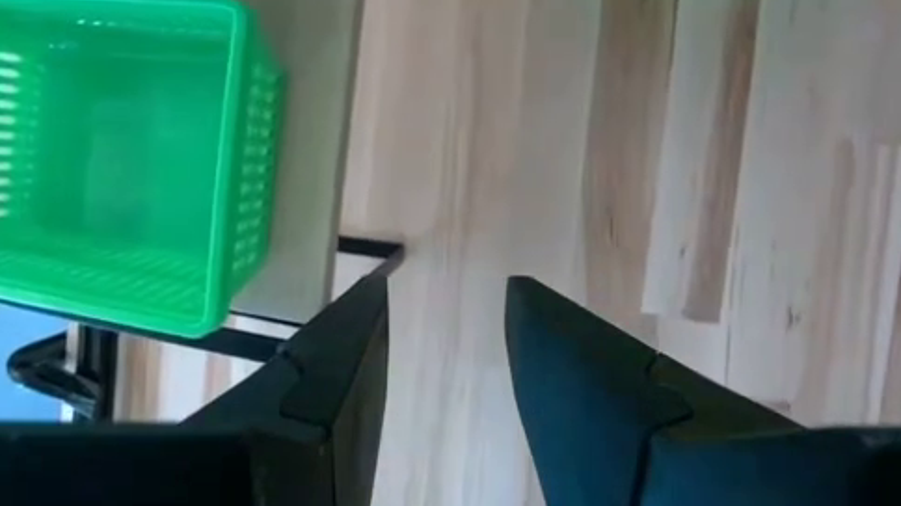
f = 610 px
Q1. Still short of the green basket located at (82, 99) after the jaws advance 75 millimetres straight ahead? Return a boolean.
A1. true

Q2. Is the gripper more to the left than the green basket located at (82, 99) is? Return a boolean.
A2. false

